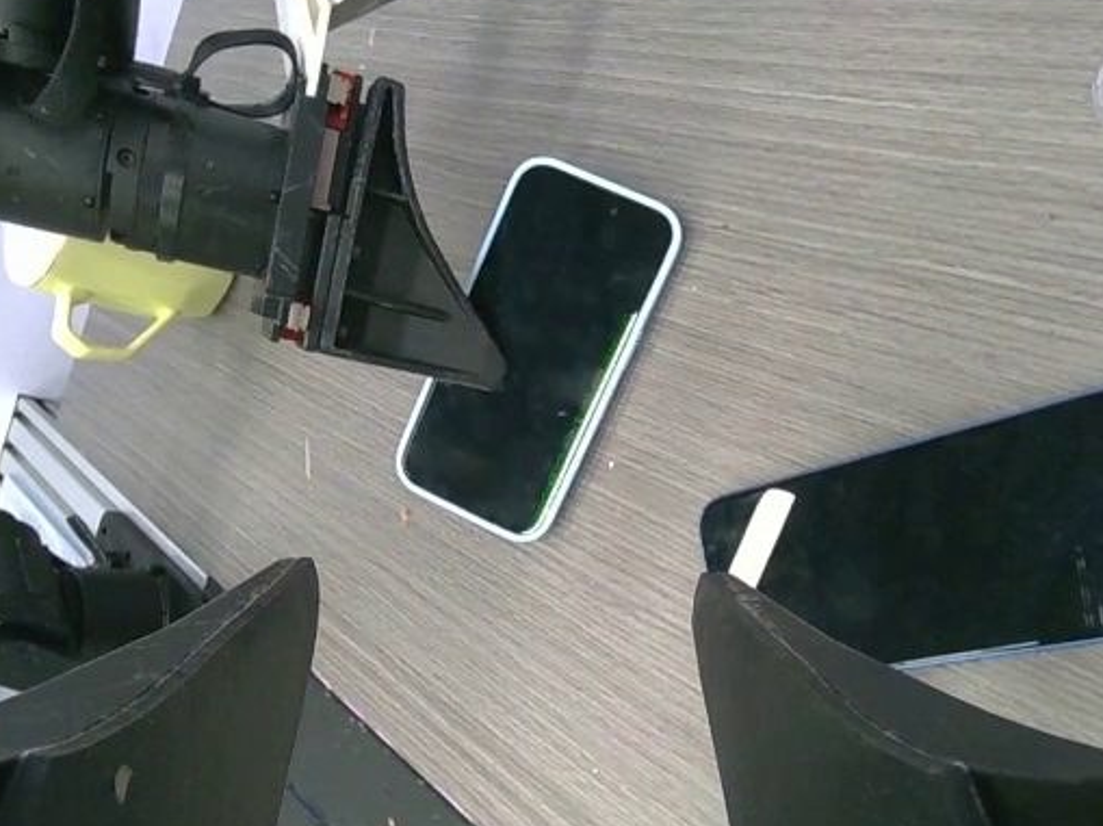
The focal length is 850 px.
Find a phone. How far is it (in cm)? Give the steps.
Position in the image: (579, 250)
Edges: (461, 514), (608, 183)
Size in the image = sqrt((608 - 461)^2 + (514 - 183)^2) = 362 px
True size ≈ 15.7 cm
Depth = focal length * true size / size in the image = 850 * 15.7 / 362 = 36.9 cm
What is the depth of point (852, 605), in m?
0.28
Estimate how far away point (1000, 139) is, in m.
0.27
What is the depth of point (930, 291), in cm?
28.3
